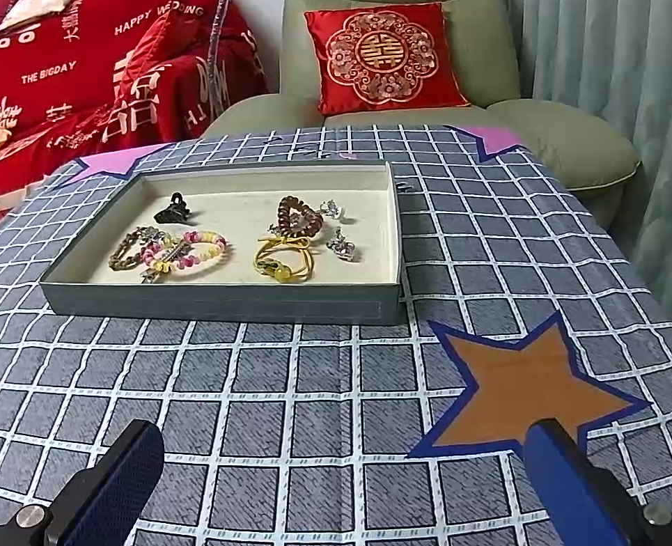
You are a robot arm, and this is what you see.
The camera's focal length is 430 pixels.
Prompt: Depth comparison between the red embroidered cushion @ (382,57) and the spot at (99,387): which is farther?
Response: the red embroidered cushion @ (382,57)

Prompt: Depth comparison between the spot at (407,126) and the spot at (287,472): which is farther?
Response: the spot at (407,126)

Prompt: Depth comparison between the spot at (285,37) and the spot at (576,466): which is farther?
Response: the spot at (285,37)

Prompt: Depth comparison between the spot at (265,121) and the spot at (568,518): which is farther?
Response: the spot at (265,121)

